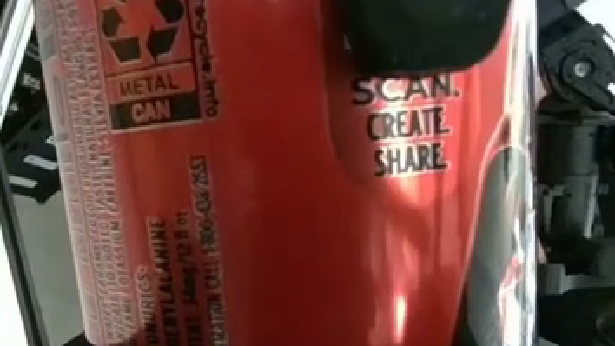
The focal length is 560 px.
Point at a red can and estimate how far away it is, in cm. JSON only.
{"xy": [297, 193], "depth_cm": 5.5}
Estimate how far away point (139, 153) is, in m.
0.059
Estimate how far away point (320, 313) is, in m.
0.057
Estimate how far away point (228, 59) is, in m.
0.053
